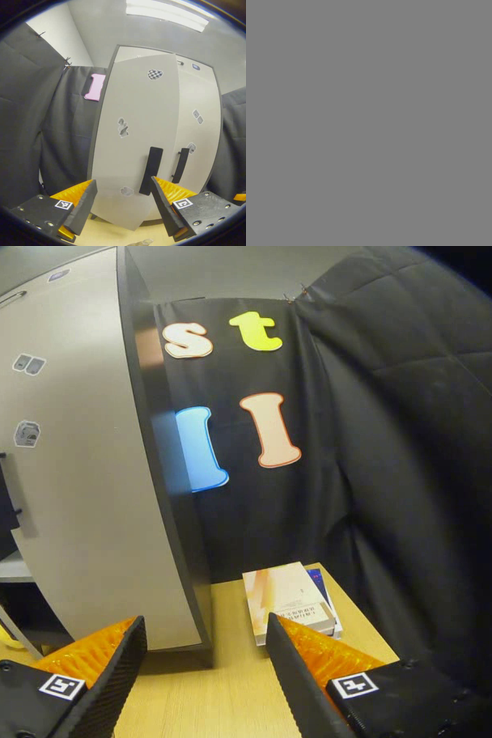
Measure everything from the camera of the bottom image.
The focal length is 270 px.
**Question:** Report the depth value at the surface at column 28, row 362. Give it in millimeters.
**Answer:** The camera is separated from the surface at column 28, row 362 by 234 mm.

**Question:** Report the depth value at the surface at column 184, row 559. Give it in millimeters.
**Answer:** The camera is separated from the surface at column 184, row 559 by 355 mm.

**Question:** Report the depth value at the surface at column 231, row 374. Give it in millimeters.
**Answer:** The camera is separated from the surface at column 231, row 374 by 866 mm.

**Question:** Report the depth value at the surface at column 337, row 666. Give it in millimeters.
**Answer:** The camera is separated from the surface at column 337, row 666 by 79 mm.

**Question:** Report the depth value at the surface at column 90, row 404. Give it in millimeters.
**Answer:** The camera is separated from the surface at column 90, row 404 by 279 mm.

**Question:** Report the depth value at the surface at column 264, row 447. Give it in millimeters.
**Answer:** The camera is separated from the surface at column 264, row 447 by 894 mm.

